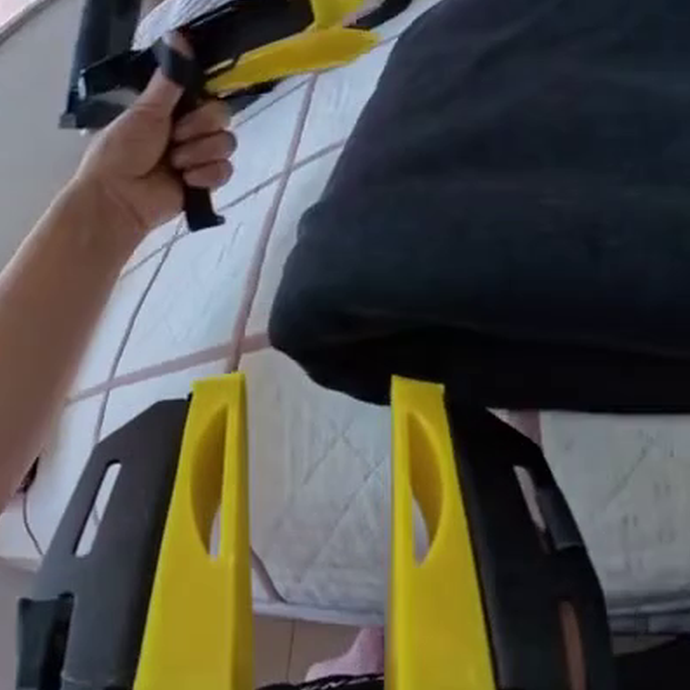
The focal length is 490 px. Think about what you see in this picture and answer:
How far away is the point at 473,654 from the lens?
58mm

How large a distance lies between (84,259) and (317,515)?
20.7 cm

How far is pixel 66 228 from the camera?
0.859 ft

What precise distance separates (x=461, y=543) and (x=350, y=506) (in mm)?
190

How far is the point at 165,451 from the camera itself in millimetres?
91

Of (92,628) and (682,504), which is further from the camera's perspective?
(682,504)

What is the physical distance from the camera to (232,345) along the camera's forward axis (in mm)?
356

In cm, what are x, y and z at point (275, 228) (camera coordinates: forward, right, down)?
(41.1, -5.8, -10.0)

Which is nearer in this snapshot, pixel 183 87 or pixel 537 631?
pixel 537 631

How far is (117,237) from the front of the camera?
28.2 centimetres

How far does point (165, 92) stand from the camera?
25.6 cm

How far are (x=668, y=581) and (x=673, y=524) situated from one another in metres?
0.022

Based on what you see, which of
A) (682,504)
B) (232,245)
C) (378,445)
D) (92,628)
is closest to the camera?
(92,628)

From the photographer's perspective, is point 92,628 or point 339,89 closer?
point 92,628

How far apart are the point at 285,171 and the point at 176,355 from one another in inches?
8.16

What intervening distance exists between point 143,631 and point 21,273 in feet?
0.854

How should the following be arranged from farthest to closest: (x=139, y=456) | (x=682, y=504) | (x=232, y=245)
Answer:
(x=232, y=245) → (x=682, y=504) → (x=139, y=456)

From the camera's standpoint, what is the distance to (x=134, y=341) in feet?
1.564

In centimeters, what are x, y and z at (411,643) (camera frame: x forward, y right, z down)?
(6.0, 1.0, 4.2)

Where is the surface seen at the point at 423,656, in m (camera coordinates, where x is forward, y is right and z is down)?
(0.058, 0.012, 0.043)

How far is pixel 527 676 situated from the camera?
5.5cm

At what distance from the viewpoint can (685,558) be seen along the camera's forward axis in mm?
141

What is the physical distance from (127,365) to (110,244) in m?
0.211
